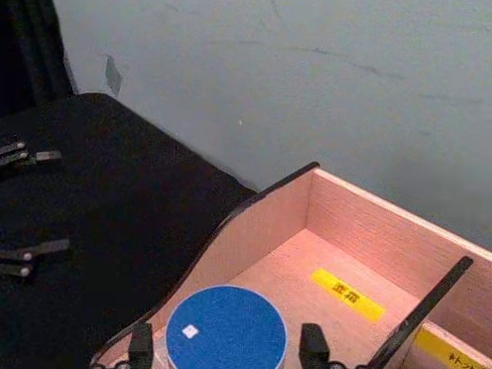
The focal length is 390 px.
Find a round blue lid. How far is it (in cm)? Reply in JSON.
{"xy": [225, 337], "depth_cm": 14.9}
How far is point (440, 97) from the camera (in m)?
0.26
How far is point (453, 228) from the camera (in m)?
0.30
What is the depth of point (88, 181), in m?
0.52
